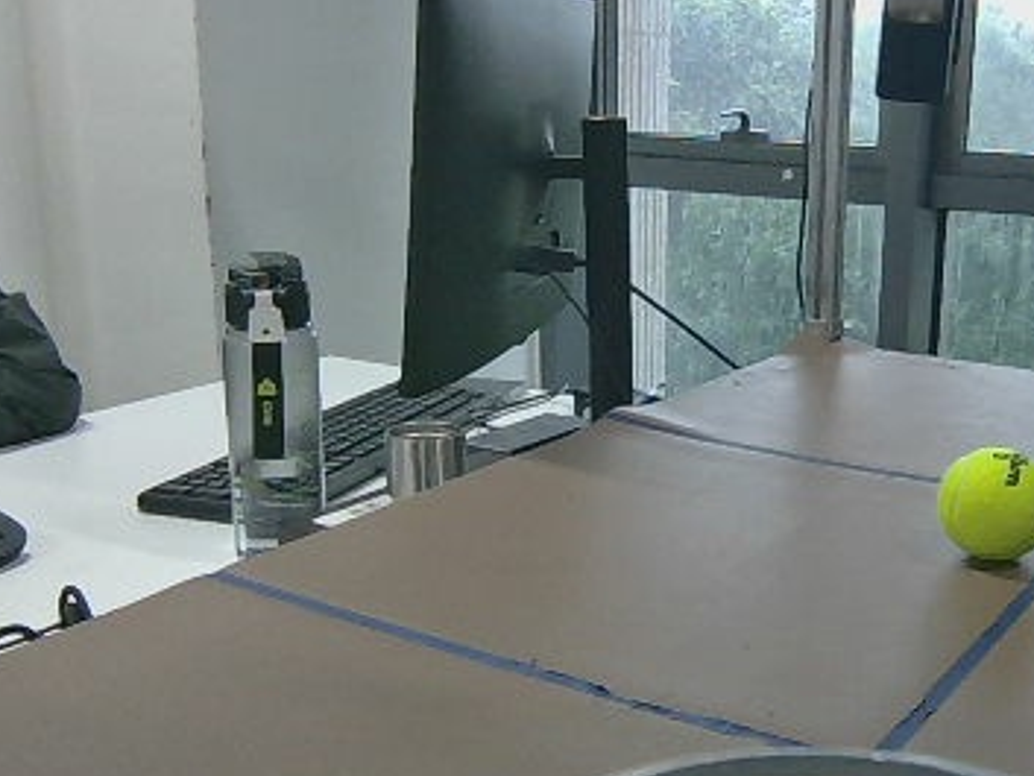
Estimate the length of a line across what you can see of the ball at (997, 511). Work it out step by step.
Real size ≈ 6.4 cm
Opposite edges: (997, 449), (997, 560)
Size in the image = 560 − 449 = 111 px
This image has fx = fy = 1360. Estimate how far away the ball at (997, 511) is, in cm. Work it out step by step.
Distance = focal length × real size ÷ size in the image = 1360 × 6.4 ÷ 111 = 78.4 cm
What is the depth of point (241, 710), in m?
0.60
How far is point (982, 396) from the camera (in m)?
1.22
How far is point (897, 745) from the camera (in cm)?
58.6
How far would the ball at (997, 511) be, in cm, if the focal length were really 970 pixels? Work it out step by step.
Distance = focal length × real size ÷ size in the image = 970 × 6.4 ÷ 111 = 55.9 cm
